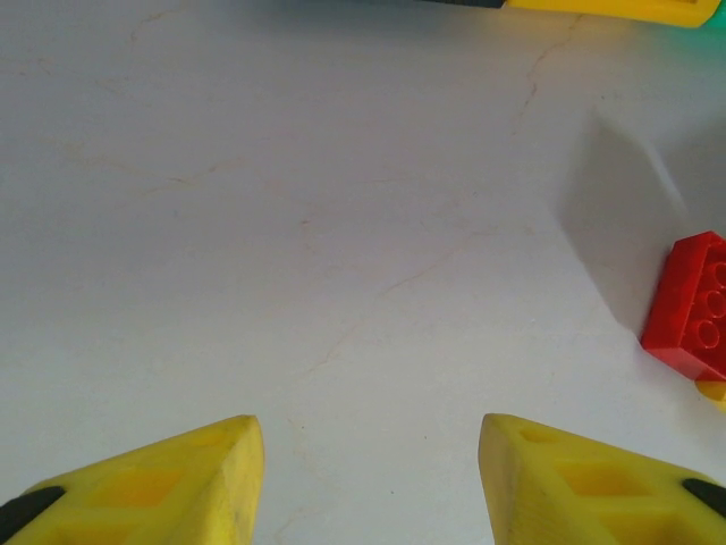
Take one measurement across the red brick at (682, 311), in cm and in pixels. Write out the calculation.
True size ≈ 6.7 cm
Opposite edges: (682, 239), (682, 374)
Apparent size = 374 - 239 = 135 px
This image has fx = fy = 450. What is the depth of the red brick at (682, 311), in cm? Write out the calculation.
Depth = focal length × true size / apparent size = 450 × 6.7 / 135 = 22.3 cm
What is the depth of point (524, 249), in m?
0.21
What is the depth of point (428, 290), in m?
0.19
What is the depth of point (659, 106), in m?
0.25
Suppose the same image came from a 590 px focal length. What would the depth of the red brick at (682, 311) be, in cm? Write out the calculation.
Depth = focal length × true size / apparent size = 590 × 6.7 / 135 = 29.3 cm
